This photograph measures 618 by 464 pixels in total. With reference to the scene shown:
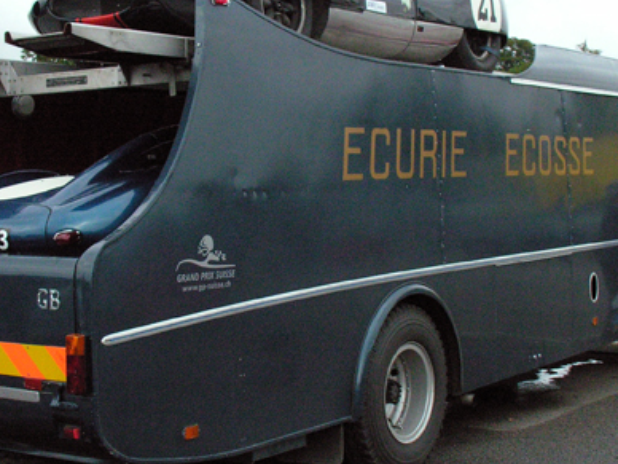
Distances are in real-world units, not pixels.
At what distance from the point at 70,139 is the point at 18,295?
2338mm

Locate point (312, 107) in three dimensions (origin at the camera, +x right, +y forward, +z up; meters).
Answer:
(0.02, 4.98, 0.64)

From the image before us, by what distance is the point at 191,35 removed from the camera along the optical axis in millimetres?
5144

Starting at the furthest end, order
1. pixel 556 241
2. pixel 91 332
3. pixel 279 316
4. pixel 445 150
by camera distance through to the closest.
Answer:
pixel 556 241
pixel 445 150
pixel 279 316
pixel 91 332

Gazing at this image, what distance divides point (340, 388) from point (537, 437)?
221 centimetres

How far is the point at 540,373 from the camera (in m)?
9.17

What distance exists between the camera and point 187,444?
167 inches

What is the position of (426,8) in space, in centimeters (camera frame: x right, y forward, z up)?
(79, 655, 151)

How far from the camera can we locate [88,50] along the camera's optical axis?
4646 millimetres

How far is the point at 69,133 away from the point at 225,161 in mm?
2152

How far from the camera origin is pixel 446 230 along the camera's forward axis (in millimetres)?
5969

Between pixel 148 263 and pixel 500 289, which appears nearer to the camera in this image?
pixel 148 263

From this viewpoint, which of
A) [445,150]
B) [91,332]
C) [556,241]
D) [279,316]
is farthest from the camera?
[556,241]

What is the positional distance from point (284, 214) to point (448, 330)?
1728 mm

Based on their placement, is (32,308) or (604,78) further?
(604,78)

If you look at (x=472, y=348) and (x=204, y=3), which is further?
(x=472, y=348)

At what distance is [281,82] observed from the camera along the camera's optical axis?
4764mm

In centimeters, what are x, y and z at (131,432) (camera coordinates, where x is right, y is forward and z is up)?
(-74, 399, -84)

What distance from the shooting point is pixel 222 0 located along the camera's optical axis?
4.41 m

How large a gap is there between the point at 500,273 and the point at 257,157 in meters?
2.49

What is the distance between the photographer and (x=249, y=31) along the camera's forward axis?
15.1 feet

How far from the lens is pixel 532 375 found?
8852 mm

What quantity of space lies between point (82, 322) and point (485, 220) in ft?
10.7
